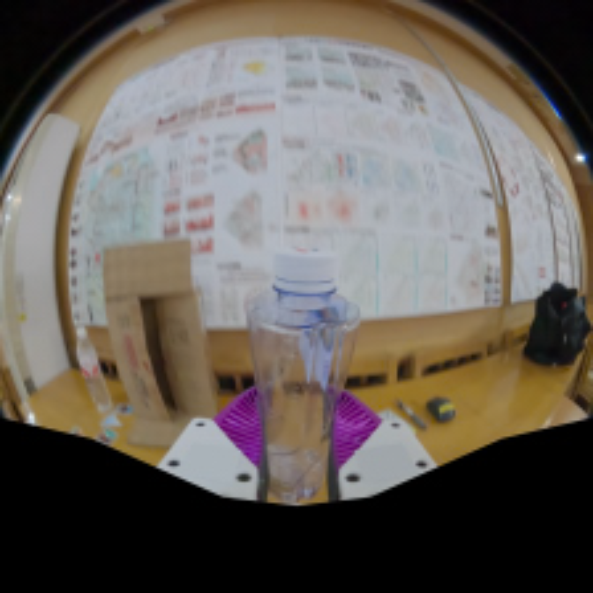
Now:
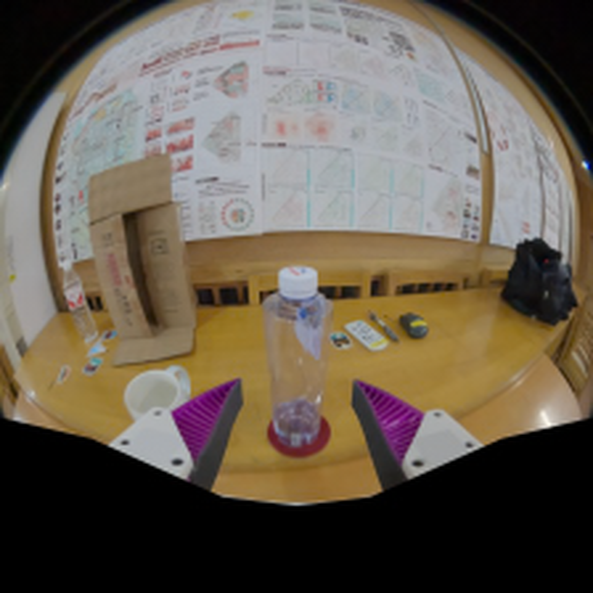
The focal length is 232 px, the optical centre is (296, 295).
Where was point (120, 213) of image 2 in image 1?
[137, 295]
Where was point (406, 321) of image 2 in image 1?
[434, 407]
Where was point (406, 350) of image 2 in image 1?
[434, 436]
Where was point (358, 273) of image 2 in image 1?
[384, 360]
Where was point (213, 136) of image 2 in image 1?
[233, 217]
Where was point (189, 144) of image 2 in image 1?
[209, 223]
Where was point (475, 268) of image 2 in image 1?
[497, 331]
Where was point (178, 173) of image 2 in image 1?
[199, 255]
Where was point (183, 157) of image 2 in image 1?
[204, 238]
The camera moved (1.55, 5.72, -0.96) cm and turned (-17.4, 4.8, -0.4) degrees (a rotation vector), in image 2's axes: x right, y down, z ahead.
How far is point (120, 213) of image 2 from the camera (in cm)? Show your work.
Match in image 1: (137, 295)
Lens distortion: too large to triangulate
Depth by eye ≈ 33.9 cm
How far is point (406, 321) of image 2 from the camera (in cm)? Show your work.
Match in image 1: (434, 407)
Lens distortion: too large to triangulate
Depth by eye ≈ 51.2 cm
